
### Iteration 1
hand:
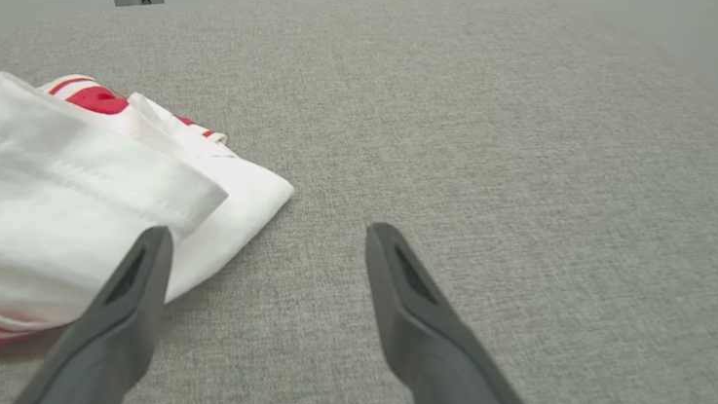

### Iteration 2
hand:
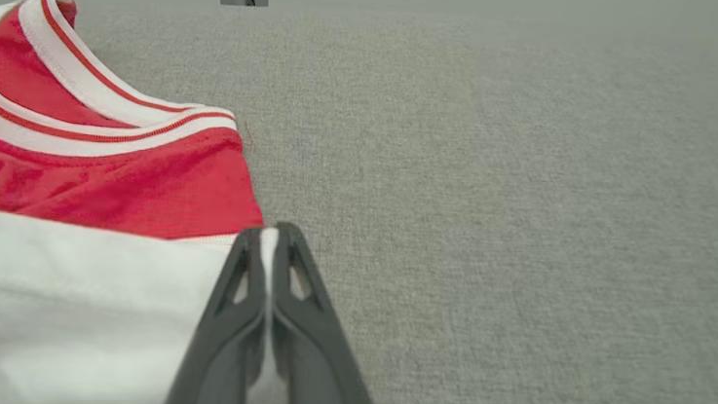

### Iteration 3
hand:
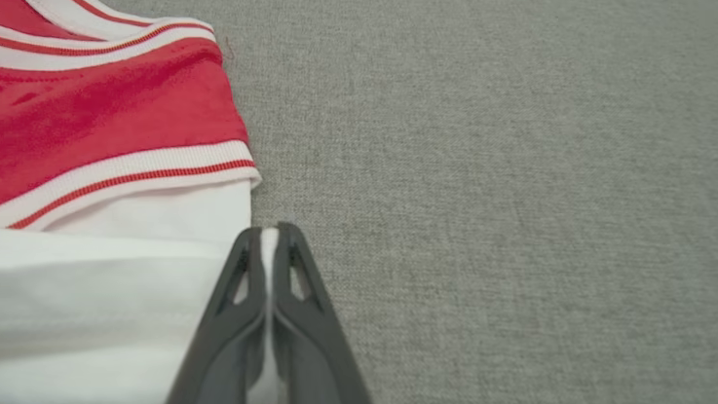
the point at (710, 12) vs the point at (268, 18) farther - The point at (710, 12)
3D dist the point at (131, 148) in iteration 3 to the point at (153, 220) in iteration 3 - 1 inch
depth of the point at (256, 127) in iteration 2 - 9 inches
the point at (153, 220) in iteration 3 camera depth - 5 inches
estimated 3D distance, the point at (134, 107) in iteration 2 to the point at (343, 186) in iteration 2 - 4 inches
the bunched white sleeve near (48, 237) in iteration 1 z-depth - 4 inches
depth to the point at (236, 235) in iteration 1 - 6 inches
